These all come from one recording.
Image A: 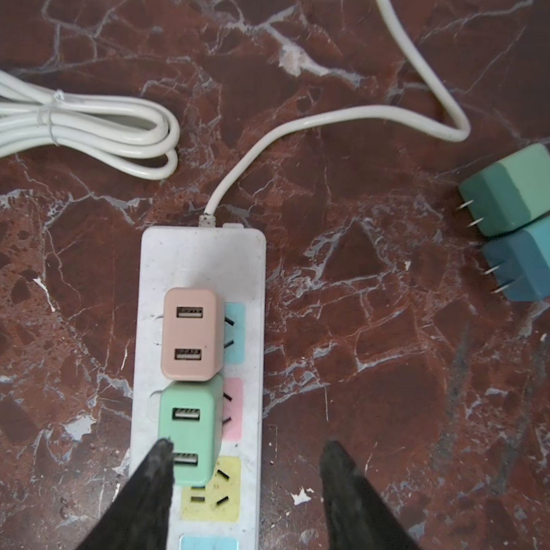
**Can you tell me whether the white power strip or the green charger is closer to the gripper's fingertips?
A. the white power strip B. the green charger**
B

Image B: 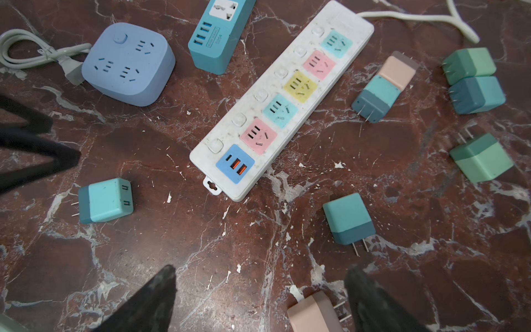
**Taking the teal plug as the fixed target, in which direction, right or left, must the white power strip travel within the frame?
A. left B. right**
A

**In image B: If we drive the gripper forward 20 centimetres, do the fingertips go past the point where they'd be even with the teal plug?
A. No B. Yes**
B

